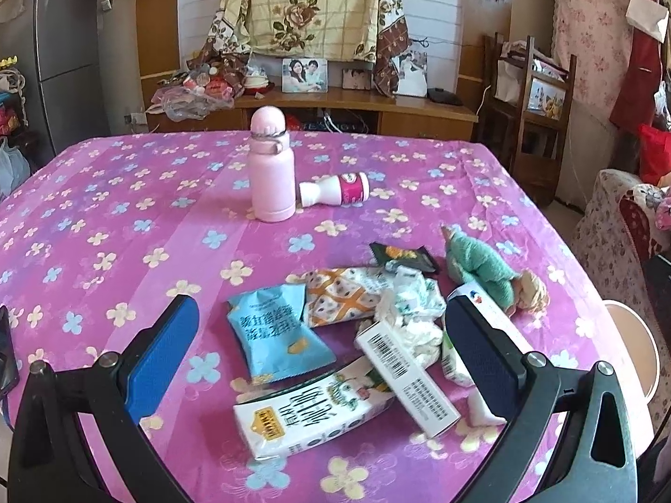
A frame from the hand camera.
If the photo were cut vertically halfway between the pink flask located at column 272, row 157 and the green soft toy, would the pink flask be on the right or left piece?
Answer:
Left.
Starting at the pink flask and applying the offset to the green soft toy twice, on which side of the green soft toy do you land, left or right?
Answer:
Right.
